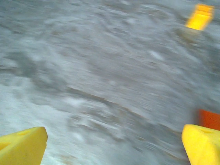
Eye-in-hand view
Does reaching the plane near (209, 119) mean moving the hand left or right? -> right
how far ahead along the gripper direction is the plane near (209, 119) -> 121 mm
